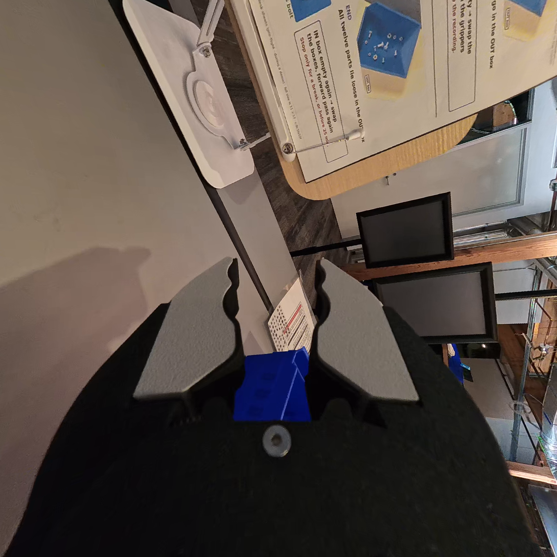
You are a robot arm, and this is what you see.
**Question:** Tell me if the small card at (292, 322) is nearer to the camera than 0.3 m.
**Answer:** No.

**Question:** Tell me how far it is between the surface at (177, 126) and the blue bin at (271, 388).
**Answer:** The straight-line distance between the surface at (177, 126) and the blue bin at (271, 388) is 0.368 m.

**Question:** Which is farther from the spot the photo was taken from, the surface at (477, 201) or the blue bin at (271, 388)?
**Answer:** Between the surface at (477, 201) and the blue bin at (271, 388), the greater distance from the camera belongs to the surface at (477, 201).

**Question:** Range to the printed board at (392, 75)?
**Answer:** From the lens, the printed board at (392, 75) is about 0.253 m away.

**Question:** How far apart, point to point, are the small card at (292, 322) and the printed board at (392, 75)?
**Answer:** The segment joining the small card at (292, 322) and the printed board at (392, 75) has a length of 0.439 m.

